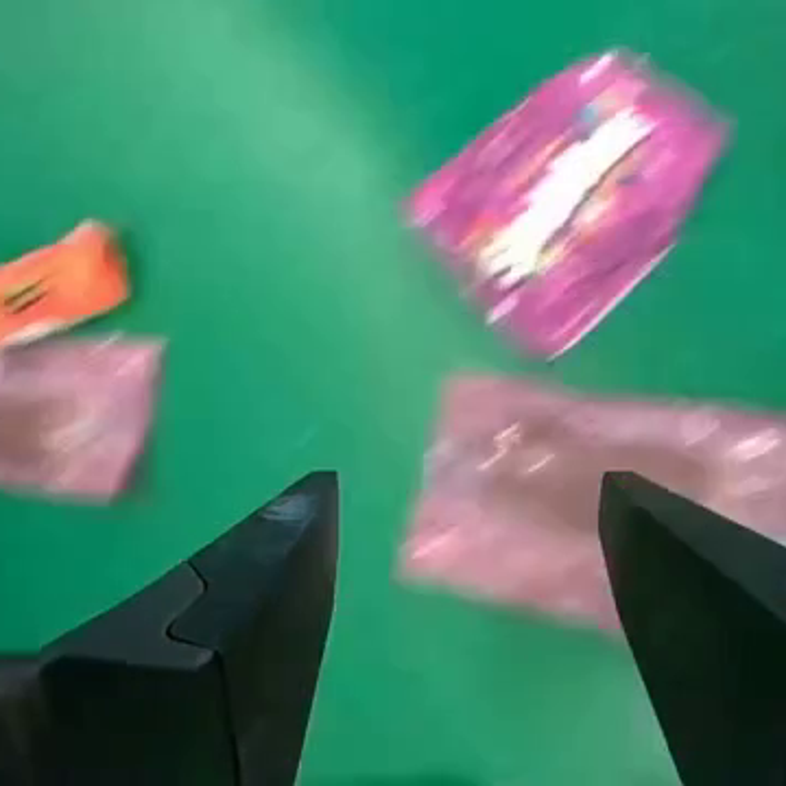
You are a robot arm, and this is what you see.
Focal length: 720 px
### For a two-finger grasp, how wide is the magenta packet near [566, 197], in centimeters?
I'd say 8.3 centimeters.

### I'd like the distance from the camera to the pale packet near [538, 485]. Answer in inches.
That's 8.0 inches.

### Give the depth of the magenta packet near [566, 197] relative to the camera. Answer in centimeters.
20.6 centimeters.

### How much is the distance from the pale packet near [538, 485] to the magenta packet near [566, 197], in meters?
Around 0.083 meters.

